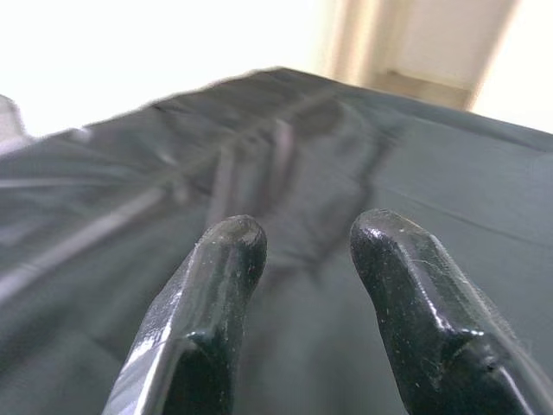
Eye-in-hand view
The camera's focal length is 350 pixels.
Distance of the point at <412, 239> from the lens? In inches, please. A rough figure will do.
3 in

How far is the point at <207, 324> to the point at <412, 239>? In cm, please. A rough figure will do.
4 cm

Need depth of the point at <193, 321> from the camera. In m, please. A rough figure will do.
0.06 m

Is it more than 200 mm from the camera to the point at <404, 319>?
No

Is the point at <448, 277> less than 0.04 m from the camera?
No

